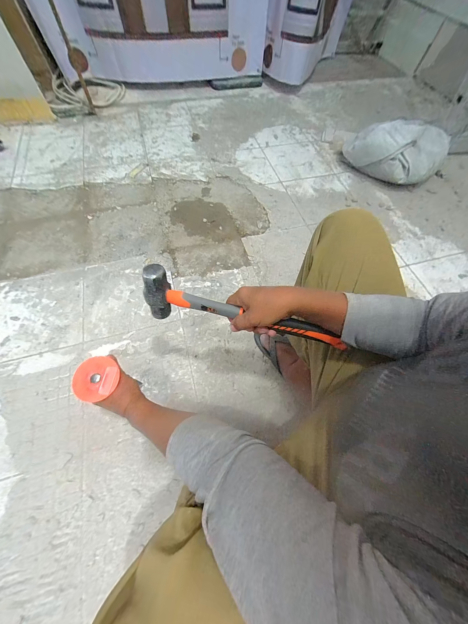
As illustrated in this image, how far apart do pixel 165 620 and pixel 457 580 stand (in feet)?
0.651

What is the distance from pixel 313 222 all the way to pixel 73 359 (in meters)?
1.035

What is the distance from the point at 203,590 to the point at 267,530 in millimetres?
81

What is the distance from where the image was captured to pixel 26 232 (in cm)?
87.1

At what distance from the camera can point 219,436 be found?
0.300 m

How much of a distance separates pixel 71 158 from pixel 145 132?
1.321ft

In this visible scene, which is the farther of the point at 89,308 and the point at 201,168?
the point at 201,168

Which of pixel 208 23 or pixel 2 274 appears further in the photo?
pixel 208 23

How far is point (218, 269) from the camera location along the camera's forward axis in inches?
32.57

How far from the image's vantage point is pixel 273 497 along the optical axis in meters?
0.191

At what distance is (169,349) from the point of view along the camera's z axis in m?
0.681

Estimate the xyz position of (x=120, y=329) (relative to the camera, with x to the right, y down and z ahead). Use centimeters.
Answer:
(-36.5, 5.7, 70.4)

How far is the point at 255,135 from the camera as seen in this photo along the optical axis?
1236mm

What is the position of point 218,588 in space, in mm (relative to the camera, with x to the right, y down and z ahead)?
(-13, 231, 183)

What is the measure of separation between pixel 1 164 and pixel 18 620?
1573 mm

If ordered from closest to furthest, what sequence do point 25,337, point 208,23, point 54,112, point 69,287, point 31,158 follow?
point 25,337 < point 69,287 < point 31,158 < point 54,112 < point 208,23

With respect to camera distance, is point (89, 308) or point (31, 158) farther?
point (31, 158)

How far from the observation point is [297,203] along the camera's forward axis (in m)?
1.017

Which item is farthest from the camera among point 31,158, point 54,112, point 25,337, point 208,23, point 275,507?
point 208,23

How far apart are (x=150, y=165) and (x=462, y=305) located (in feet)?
4.148

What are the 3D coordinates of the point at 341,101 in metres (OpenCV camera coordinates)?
(0.779, -1.524, 1.591)

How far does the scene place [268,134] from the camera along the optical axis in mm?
1245

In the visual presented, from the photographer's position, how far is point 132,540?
1.593 feet
